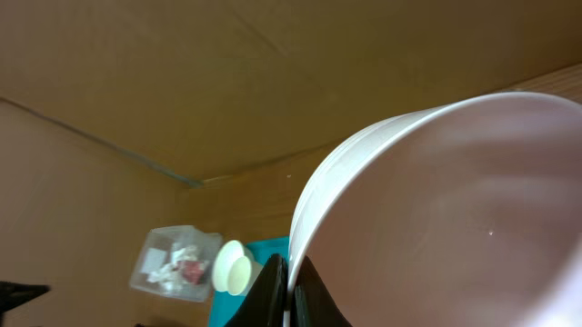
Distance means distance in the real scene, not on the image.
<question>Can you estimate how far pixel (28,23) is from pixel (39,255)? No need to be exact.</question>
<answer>695mm.</answer>
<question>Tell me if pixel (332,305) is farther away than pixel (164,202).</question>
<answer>No.</answer>
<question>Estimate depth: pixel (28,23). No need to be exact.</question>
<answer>521mm.</answer>
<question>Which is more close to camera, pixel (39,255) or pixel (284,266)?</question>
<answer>Pixel (284,266).</answer>
